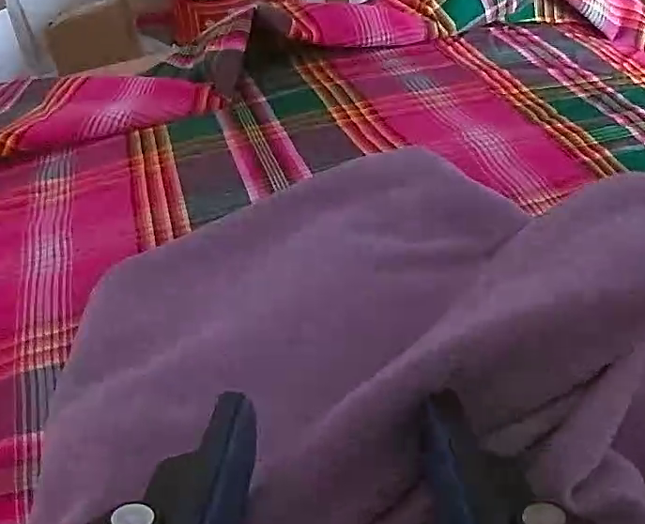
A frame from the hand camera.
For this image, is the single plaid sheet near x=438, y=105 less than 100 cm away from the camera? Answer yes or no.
yes
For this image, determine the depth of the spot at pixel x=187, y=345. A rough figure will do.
From the viewpoint of this photo, the spot at pixel x=187, y=345 is 21 cm away.
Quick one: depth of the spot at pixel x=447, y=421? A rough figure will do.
Seen from the camera, the spot at pixel x=447, y=421 lies at a depth of 10 cm.
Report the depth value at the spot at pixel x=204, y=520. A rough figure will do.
From the lens, the spot at pixel x=204, y=520 is about 8 cm away.
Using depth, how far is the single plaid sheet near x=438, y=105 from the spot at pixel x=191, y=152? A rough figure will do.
In the real scene, the single plaid sheet near x=438, y=105 and the spot at pixel x=191, y=152 are separated by 18 cm, point to point.
